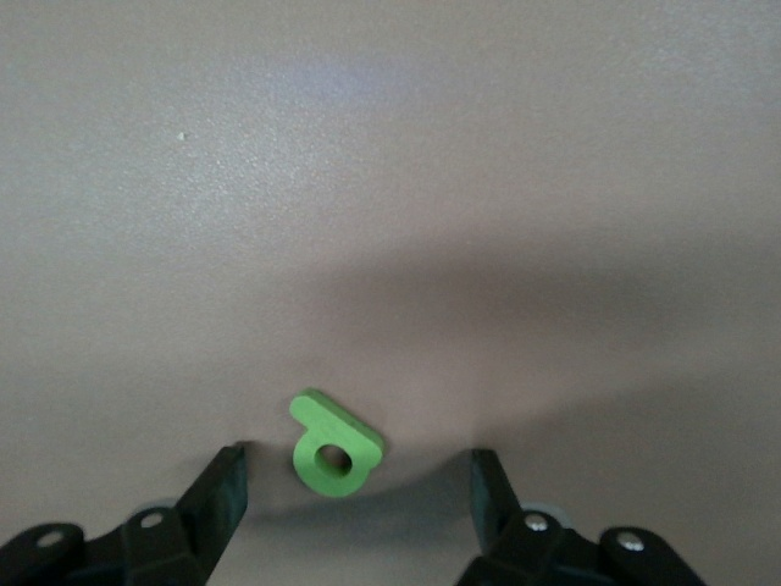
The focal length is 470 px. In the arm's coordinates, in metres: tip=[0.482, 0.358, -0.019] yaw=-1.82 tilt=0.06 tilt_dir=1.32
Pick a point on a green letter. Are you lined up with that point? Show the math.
Green letter: at (332, 443)
Where the gripper would land: (362, 466)
Offset right in the image ≈ -0.008 m
Offset up in the image ≈ 0.014 m
Image right, in the arm's axes = (cos(yaw), sin(yaw)) = (cos(-1.82), sin(-1.82)) = (-0.247, -0.969)
Image up, in the arm's axes = (-sin(yaw), cos(yaw)) = (0.969, -0.247)
Move = offset right × image right + offset up × image up = -0.008 × (-0.247, -0.969) + 0.014 × (0.969, -0.247) = (0.016, 0.004) m
New position = tip + move = (0.482, 0.358) + (0.016, 0.004) = (0.498, 0.362) m
Length of the move = √(0.016² + 0.004²) = 0.016 m
Lined up (within 0.02 m)? 0.016 < 0.02, so yes
